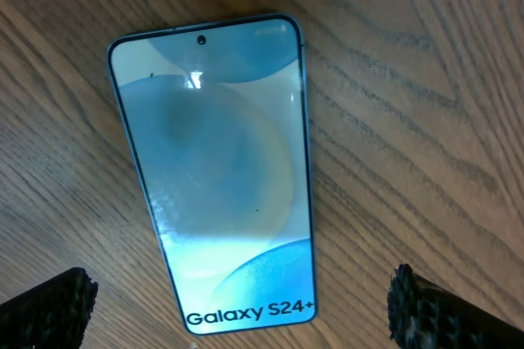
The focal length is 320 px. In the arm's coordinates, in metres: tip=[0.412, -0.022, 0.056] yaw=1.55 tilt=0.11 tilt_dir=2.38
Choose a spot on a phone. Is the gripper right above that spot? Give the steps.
Phone: pixel (209, 78)
Where the gripper would land: (235, 210)
Offset right in the picture ~ -0.010 m
Offset up in the picture ~ 0.057 m
Picture right, in the arm's axes = (cos(yaw), sin(yaw)) = (cos(1.55), sin(1.55)) = (0.021, 1.000)
Picture up, in the arm's axes = (-sin(yaw), cos(yaw)) = (-1.000, 0.021)
Move = offset right * picture right + offset up * picture up = -0.010 * (0.021, 1.000) + 0.057 * (-1.000, 0.021) = (-0.057, -0.009) m
Target = tip + move = (0.412, -0.022) + (-0.057, -0.009) = (0.355, -0.031) m
Length of the move = sqrt((-0.057)**2 + (-0.009)**2) = 0.058 m
Lined up (within 0.02 m)? 0.058 >= 0.02, so no
